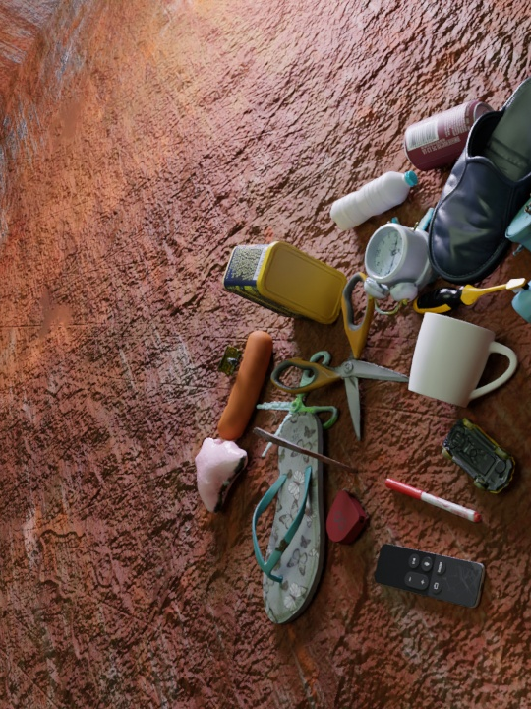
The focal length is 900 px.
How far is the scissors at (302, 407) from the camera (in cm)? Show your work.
Edge pixels: (328, 352), (261, 456)
Physical span parallel to the image plane ≈ 16.7 cm
Span in the image = √((328 - 261)² + (456 - 352)²) = 124 px
Distance from the camera = focal length × physical span / span in the image = 900 × 16.7 / 124 = 121.2 cm
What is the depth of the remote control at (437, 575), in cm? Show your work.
Edge pixels: (376, 564), (482, 586)
Physical span parallel to the image plane ≈ 11.7 cm
Span in the image = √((482 - 376)² + (586 - 564)²) = 108 px
Distance from the camera = focal length × physical span / span in the image = 900 × 11.7 / 108 = 97.5 cm
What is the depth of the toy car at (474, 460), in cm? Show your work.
Edge pixels: (449, 431), (509, 485)
Physical span parallel to the image plane ≈ 8.6 cm
Span in the image = √((509 - 449)² + (485 - 431)²) = 81 px
Distance from the camera = focal length × physical span / span in the image = 900 × 8.6 / 81 = 95.6 cm
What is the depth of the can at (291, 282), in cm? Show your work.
Edge pixels: (230, 256), (341, 304)
Physical span parallel to the image plane ≈ 16.5 cm
Span in the image = √((341 - 230)² + (304 - 256)²) = 121 px
Distance from the camera = focal length × physical span / span in the image = 900 × 16.5 / 121 = 122.7 cm
